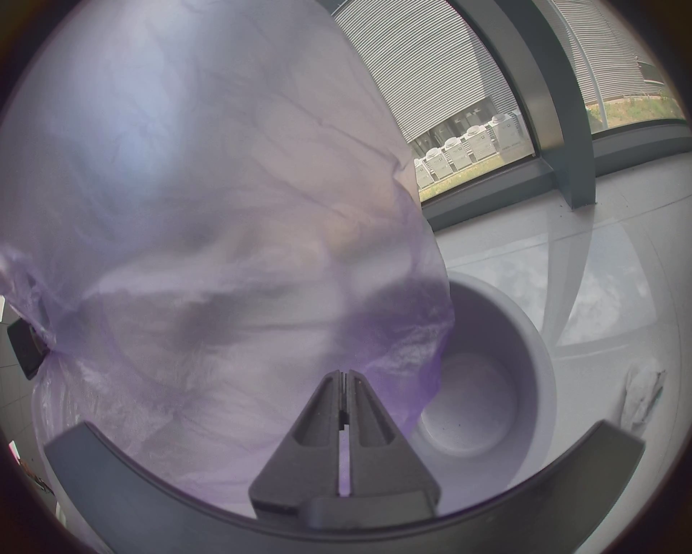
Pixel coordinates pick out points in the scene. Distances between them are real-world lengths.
The Euclidean distance from the point at x=496, y=387 to the point at x=476, y=214 measures 40 centimetres.
The real-world distance between the point at x=464, y=216 and the point at x=489, y=244 is approximately 11 centimetres.
In this image, the depth of the point at x=489, y=244 is roughly 35 centimetres.
In this photo, of the point at x=476, y=214 and the point at x=496, y=387, the more distant one is the point at x=476, y=214.
